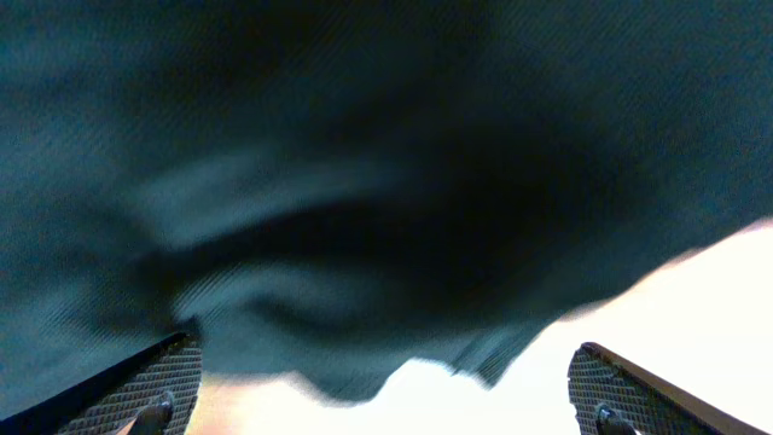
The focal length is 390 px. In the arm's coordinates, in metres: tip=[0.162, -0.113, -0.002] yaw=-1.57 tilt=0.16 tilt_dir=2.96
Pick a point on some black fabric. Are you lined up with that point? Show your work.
Black fabric: pixel (353, 180)
Spot straight below the gripper: (384, 344)
Error right in the picture ~ -0.007 m
Error up in the picture ~ 0.044 m
Picture right, in the arm's axes = (cos(yaw), sin(yaw)) = (cos(-1.57), sin(-1.57)) = (0.001, -1.000)
Picture up, in the arm's axes = (-sin(yaw), cos(yaw)) = (1.000, 0.001)
Move = error right * picture right + error up * picture up = -0.007 * (0.001, -1.000) + 0.044 * (1.000, 0.001) = (0.044, 0.007) m
Target = tip + move = (0.162, -0.113) + (0.044, 0.007) = (0.206, -0.106) m
Distance to move = sqrt(0.044**2 + 0.007**2) = 0.045 m
Lined up (within 0.02 m)? 0.045 >= 0.02, so no
